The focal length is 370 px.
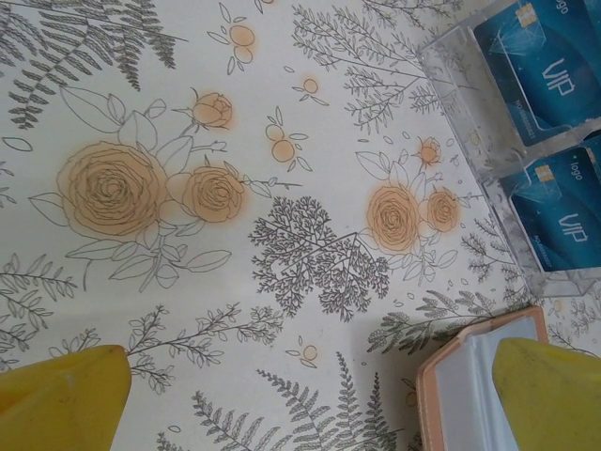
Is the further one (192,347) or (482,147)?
(482,147)

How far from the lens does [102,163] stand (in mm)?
148

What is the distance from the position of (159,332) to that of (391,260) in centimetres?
12.8

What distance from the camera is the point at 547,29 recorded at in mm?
215

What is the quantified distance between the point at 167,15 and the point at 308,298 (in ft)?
0.491

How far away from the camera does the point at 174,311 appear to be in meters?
0.155

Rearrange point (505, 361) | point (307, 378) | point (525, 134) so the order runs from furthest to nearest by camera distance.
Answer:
point (525, 134) > point (307, 378) > point (505, 361)

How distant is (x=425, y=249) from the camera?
0.226 metres

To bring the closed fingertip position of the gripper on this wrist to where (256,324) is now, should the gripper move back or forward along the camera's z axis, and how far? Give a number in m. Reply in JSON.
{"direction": "forward", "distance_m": 0.077}

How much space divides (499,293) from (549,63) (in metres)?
0.150

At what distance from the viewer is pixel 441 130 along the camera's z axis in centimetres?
24.4

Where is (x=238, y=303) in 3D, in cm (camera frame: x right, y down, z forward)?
(-3.0, 3.5, 16.8)

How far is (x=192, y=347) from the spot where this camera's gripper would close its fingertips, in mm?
82

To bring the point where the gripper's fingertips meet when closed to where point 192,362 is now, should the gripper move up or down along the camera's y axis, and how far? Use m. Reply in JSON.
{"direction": "down", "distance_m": 0.024}

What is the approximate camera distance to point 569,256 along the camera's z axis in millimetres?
263

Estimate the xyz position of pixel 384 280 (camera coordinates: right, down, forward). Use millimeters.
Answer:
(46, 31, 208)

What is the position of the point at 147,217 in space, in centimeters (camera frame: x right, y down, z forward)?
(-6.6, -0.4, 15.4)

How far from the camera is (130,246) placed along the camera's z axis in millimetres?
150

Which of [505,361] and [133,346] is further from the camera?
[133,346]

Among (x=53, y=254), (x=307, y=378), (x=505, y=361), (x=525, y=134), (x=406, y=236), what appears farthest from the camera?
(x=525, y=134)

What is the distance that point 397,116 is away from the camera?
8.93 inches

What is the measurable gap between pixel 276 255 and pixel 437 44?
18.5 cm

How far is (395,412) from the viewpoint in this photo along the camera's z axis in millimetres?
202

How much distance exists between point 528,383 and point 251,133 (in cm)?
14.9

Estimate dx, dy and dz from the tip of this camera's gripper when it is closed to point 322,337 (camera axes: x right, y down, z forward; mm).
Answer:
(8, 22, 92)

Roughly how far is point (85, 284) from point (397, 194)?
6.56 inches
